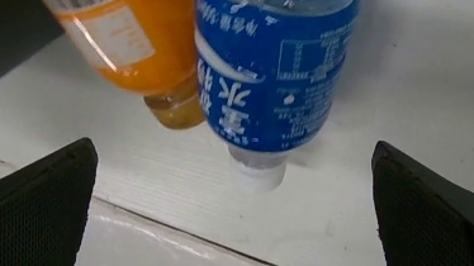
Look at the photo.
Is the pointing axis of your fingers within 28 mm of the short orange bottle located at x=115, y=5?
no
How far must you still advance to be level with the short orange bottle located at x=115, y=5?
roughly 7.5 cm
